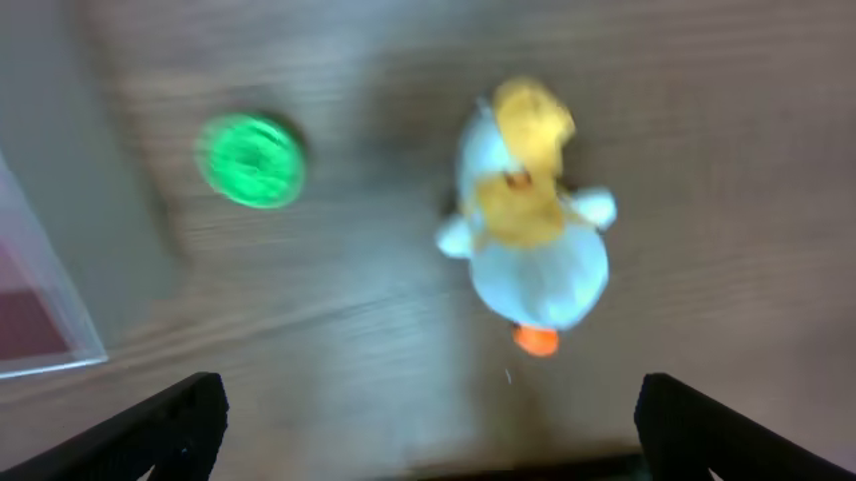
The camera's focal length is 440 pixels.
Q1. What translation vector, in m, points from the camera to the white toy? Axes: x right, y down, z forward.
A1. (0.052, -0.006, 0.223)

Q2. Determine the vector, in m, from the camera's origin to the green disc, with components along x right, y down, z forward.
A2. (-0.094, -0.046, 0.236)

